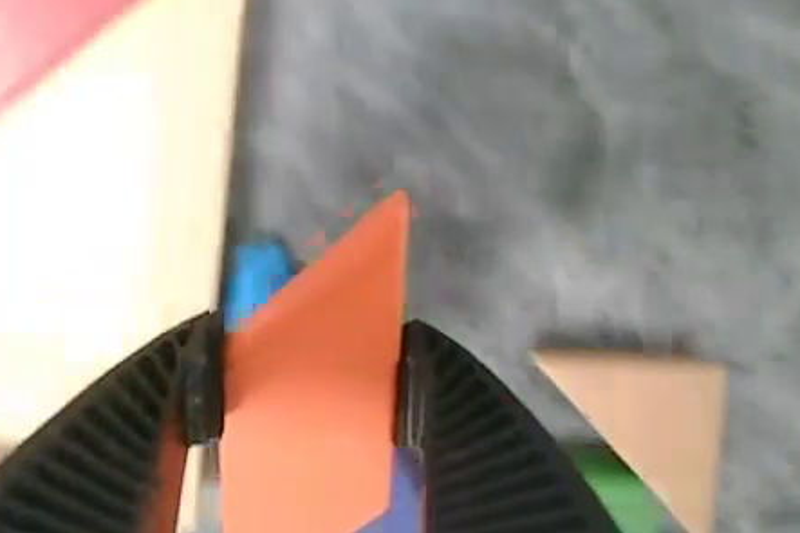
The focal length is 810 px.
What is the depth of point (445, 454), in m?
0.098
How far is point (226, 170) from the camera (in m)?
0.134
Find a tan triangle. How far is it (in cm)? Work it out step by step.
Position in the image: (649, 425)
Edge pixels: (618, 450), (716, 362)
Apparent span = sqrt((716 - 618)^2 + (450 - 362)^2) = 132 px
Actual span ≈ 2.4 cm
Depth = focal length * actual span / apparent span = 810 * 2.4 / 132 = 14.7 cm
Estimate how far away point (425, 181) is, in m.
0.140
